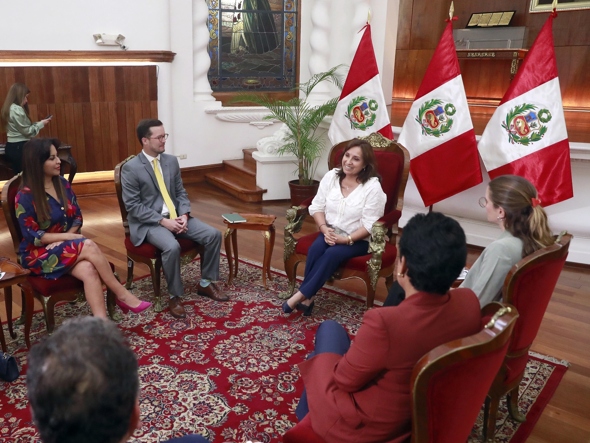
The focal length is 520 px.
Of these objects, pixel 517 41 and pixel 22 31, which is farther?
pixel 517 41

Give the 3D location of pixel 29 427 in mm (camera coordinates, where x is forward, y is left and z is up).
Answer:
(2419, 1254, -970)

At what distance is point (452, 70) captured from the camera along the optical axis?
4496mm

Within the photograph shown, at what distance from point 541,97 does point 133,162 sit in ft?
10.5

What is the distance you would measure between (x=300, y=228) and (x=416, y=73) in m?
5.77

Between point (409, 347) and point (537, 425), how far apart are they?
4.81 feet

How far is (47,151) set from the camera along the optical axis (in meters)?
3.13

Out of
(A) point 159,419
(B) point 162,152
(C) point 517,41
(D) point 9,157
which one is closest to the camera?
(A) point 159,419

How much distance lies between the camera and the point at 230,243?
16.5 feet

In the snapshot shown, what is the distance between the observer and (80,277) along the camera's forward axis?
3.15 metres

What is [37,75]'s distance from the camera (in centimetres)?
600

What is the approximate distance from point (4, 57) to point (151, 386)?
15.7 feet

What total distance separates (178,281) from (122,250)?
142 cm

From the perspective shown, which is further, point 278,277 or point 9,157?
point 9,157

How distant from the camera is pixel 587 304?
154 inches

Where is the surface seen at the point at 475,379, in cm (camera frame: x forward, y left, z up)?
(147, -50, -44)

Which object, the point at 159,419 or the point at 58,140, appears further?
the point at 58,140

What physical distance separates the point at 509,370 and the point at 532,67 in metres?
2.80

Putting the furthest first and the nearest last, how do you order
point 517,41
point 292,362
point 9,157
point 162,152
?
point 517,41 > point 9,157 > point 162,152 > point 292,362

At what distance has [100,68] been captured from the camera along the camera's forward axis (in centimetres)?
640

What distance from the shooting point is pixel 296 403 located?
2.68 metres

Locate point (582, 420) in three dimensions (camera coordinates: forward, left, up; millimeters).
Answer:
(2612, -1419, -983)

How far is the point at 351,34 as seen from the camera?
6.72 m
